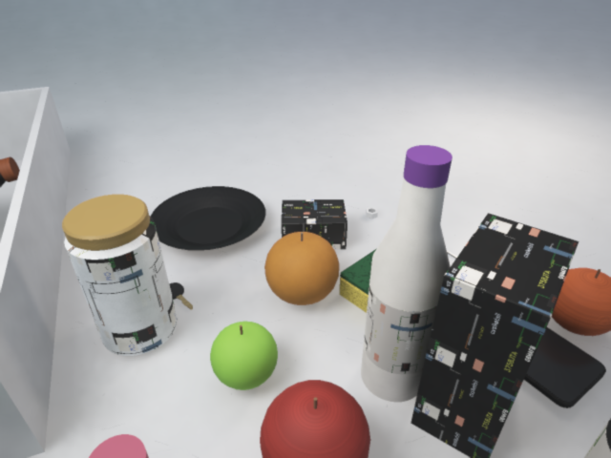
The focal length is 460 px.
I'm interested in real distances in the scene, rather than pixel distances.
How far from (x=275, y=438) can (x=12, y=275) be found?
266 mm

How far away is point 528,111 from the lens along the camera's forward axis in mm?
988

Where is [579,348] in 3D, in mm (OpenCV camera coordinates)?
(270, 118, 451)

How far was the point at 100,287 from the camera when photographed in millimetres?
396

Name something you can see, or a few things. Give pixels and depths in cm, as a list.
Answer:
- jar (121, 272): 39.1 cm
- key (179, 293): 52.5 cm
- box (489, 331): 29.7 cm
- plate (208, 218): 64.9 cm

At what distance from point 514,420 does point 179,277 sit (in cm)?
38.3

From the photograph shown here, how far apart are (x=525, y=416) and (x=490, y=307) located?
0.584ft

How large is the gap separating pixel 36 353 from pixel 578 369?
1.636ft

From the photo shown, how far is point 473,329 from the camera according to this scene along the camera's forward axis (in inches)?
11.99

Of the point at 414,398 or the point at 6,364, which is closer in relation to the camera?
the point at 6,364

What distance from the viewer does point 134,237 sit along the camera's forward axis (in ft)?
1.271

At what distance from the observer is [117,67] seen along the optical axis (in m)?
1.269

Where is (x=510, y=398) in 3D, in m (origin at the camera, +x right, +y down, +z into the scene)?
(0.141, 0.117, 0.314)

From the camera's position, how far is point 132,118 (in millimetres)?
962

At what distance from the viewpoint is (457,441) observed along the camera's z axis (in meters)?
0.369

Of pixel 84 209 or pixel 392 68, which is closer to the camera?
pixel 84 209

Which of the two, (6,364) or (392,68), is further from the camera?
(392,68)

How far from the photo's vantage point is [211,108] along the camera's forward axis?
101.0 centimetres
